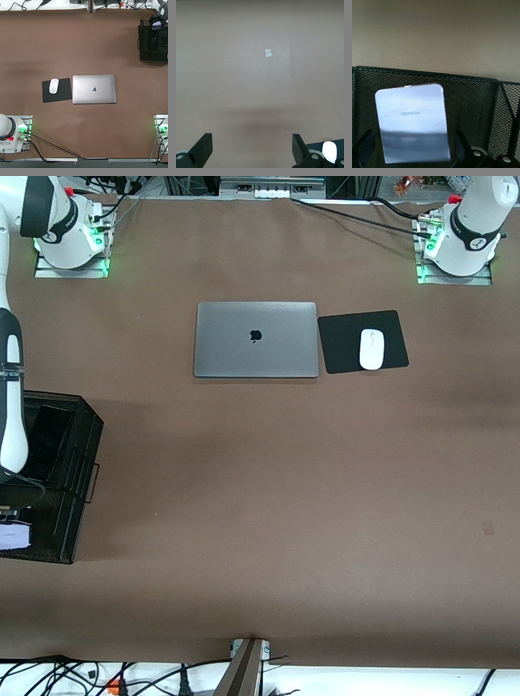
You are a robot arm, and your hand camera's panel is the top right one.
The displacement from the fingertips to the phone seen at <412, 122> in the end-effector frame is 0cm left, 2cm up and 2cm back.
